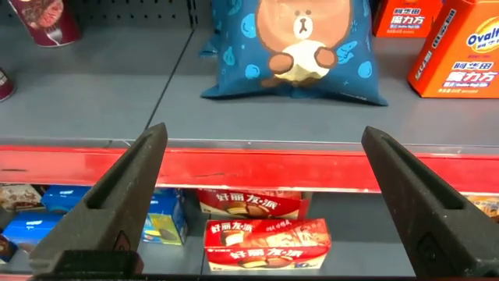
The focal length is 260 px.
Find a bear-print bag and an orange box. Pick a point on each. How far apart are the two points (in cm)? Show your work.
Bear-print bag: at (297, 54), depth ~ 23.4 cm
Orange box: at (454, 71), depth ~ 25.1 cm
Difference in the image plane ~ 15.9 cm
Depth difference = 25.1 - 23.4 = 1.7 cm
Straight-line distance = sqrt(difference in the image plane**2 + depth difference**2) = sqrt(15.9**2 + 1.7**2) = 16.0 cm
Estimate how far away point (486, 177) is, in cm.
22.2
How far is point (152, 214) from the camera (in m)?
0.501
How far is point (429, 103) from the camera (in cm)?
26.7
